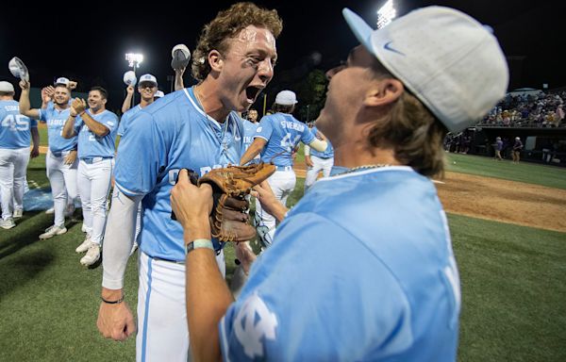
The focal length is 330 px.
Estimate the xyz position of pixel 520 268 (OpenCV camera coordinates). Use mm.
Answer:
(4211, 1549, 5832)

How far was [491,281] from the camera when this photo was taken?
5176 mm

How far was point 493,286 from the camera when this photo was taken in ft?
16.5

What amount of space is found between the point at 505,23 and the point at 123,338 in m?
58.4

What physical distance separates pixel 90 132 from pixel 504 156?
121 ft

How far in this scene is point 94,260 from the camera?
4.69 meters

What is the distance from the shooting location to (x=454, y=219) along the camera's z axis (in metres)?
8.78

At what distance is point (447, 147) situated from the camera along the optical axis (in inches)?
1447

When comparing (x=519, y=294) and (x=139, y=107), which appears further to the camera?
(x=139, y=107)

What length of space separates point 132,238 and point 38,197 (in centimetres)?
762

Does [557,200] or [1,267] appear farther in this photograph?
[557,200]

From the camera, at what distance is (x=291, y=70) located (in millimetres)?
58750

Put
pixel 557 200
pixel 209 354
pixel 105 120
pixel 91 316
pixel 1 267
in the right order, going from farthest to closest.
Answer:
1. pixel 557 200
2. pixel 105 120
3. pixel 1 267
4. pixel 91 316
5. pixel 209 354

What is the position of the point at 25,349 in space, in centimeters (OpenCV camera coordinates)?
(-235, 154, 300)

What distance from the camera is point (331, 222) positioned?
772 millimetres

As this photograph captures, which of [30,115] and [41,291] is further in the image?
[30,115]

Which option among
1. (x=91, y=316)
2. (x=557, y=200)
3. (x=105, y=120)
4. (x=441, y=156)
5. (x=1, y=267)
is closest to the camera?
(x=441, y=156)

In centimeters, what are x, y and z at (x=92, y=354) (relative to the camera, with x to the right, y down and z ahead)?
(-175, 160, 302)

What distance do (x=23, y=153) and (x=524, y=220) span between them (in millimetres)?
12331

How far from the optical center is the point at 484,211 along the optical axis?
10.0 m

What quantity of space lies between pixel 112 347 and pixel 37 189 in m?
7.19

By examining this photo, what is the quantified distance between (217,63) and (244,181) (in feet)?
3.42

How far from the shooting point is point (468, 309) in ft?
14.2
